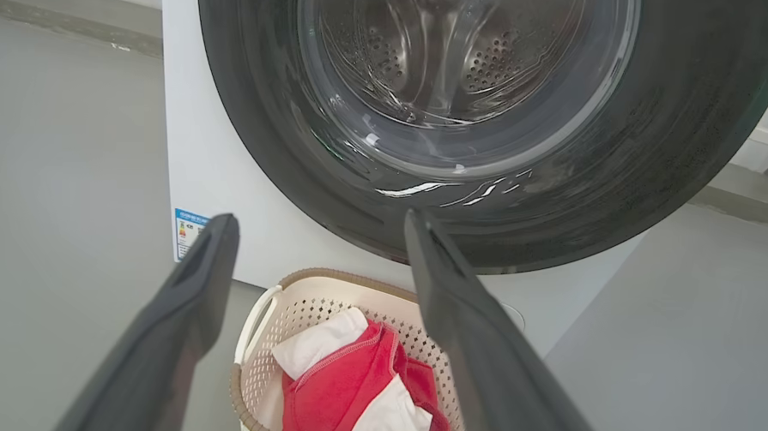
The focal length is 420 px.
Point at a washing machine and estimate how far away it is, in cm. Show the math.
Location: (571, 100)
Edge pixels: (167, 102), (767, 102)
Size in pixels = 767 - 167 = 600 px
True size ≈ 58.4 cm
Distance from the camera = focal length · true size / size in pixels = 420 · 58.4 / 600 = 40.9 cm
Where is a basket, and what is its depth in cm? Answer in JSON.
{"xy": [315, 293], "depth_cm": 55.2}
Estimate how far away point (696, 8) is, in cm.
33.2
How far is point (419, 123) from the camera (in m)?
0.488
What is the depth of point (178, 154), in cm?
54.1
